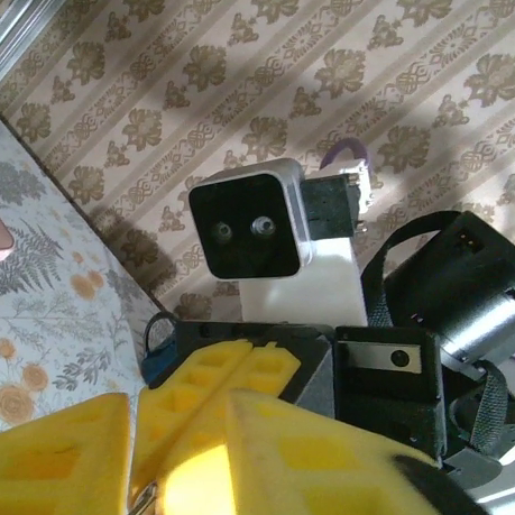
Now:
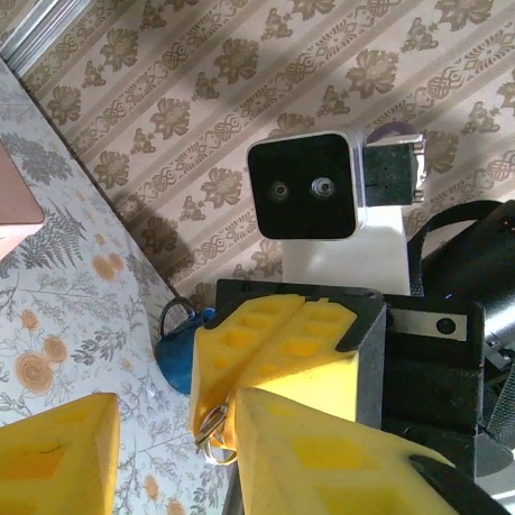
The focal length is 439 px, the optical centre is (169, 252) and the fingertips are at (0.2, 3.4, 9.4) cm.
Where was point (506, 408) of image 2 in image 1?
[488, 420]
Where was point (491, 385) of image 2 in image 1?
[473, 395]
